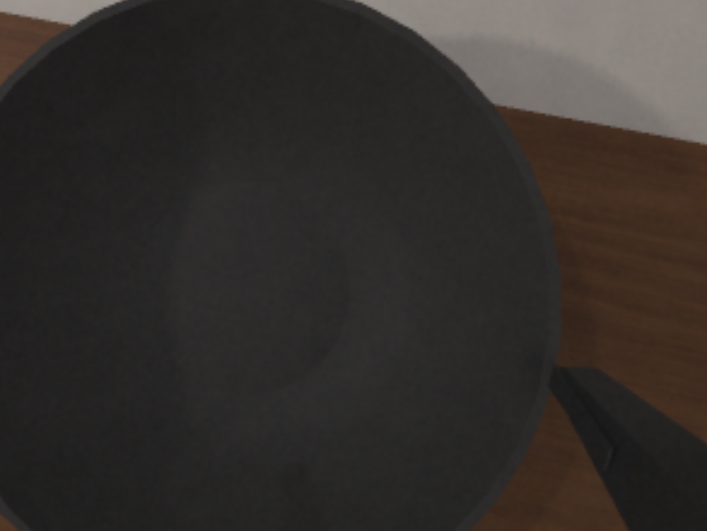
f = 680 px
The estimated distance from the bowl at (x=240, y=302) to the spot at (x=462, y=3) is 13.0cm.
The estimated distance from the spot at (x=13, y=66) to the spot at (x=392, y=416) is 18.4cm.
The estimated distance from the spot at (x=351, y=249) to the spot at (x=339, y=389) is 4.8cm.
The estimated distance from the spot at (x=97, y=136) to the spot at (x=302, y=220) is 7.5cm.
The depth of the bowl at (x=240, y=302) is 23.7cm.
